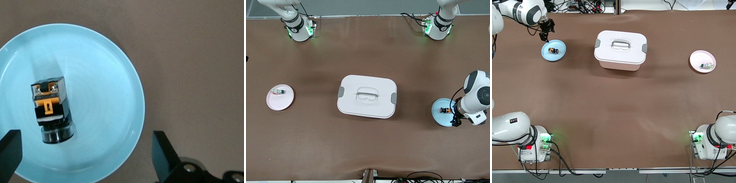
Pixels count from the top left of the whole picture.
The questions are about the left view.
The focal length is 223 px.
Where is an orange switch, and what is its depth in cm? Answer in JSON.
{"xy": [50, 110], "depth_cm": 22.7}
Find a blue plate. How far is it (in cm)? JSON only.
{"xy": [105, 68], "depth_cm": 25.5}
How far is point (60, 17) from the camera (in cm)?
25.9
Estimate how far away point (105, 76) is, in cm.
25.6
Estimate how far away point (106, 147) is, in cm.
25.8
